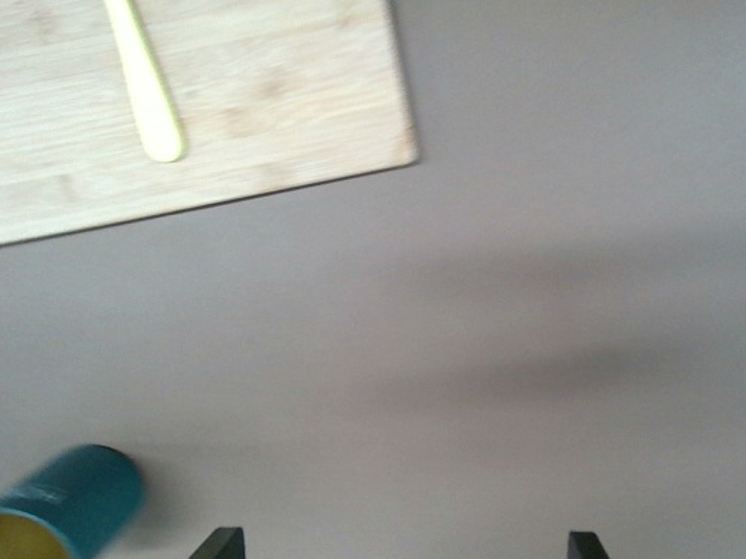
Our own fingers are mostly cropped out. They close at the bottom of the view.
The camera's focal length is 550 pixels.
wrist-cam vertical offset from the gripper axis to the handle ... Up: 19.5 cm.
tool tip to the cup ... 31.6 cm.
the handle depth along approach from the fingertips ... 21.6 cm.
